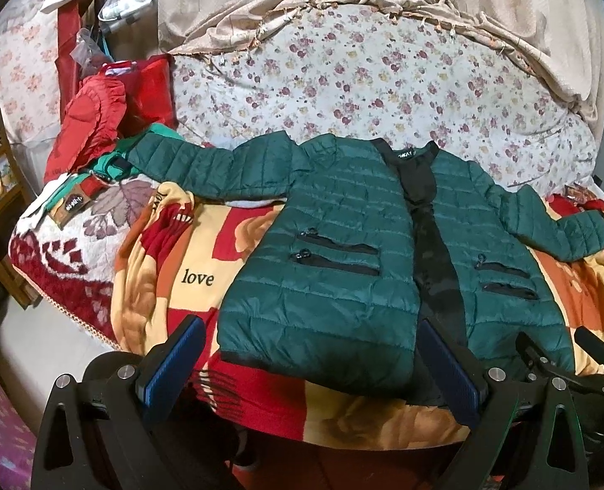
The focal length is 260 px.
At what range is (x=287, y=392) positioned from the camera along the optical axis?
254 mm

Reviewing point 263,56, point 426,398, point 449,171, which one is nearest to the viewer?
point 426,398

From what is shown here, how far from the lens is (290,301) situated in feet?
0.883

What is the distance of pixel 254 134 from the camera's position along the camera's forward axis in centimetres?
63.9

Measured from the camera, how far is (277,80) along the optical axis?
62.4 centimetres

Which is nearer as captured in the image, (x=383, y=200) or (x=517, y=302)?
(x=517, y=302)

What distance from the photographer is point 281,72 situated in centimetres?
61.0

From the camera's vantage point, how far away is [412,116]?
1.880 ft

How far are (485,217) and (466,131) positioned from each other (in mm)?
307

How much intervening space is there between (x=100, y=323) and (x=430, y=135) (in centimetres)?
81.5

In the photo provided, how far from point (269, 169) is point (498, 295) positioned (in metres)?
0.432

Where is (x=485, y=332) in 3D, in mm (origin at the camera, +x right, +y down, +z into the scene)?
(214, 101, 234)

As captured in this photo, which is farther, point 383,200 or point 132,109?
point 132,109

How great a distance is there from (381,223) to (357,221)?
39mm

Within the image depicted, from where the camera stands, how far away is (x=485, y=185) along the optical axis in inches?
18.51

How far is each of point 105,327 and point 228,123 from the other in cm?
58.6

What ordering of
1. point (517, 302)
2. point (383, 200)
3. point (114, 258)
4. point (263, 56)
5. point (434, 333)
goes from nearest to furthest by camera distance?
point (434, 333)
point (517, 302)
point (114, 258)
point (383, 200)
point (263, 56)

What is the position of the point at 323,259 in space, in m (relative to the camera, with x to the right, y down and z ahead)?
(0.026, 0.018, 0.320)

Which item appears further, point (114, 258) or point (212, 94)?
point (212, 94)

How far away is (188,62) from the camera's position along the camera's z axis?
0.631 meters

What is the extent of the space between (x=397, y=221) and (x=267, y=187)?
234 millimetres

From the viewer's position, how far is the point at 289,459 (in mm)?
462

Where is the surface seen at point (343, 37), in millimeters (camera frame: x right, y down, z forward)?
(108, -572, 533)
